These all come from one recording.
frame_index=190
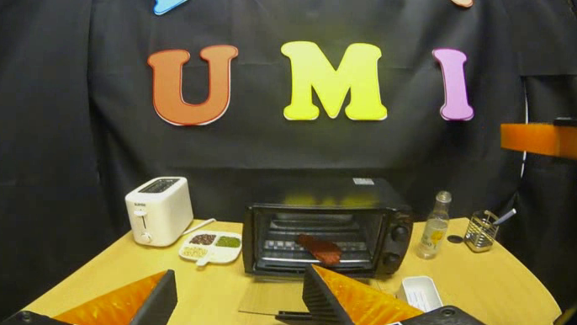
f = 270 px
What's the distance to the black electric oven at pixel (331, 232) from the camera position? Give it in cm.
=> 62.2
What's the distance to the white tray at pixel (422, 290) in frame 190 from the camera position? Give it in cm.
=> 42.1
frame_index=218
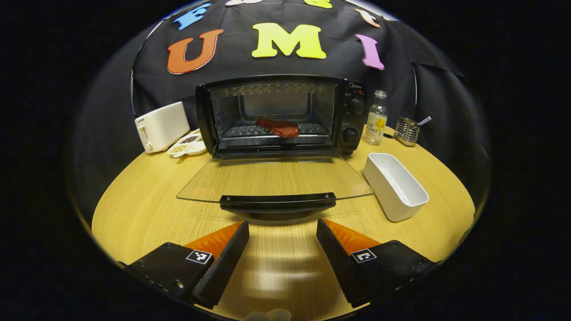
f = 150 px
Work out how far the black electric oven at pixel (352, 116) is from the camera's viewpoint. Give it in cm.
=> 22.7
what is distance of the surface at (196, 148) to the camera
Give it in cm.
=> 32.5
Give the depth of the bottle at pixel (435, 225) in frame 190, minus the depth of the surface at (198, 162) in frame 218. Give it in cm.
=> 23.4
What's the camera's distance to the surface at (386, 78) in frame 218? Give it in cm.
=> 45.8
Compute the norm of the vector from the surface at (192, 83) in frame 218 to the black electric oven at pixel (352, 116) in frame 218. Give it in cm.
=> 62.0
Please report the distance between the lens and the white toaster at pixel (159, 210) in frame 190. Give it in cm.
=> 57.7
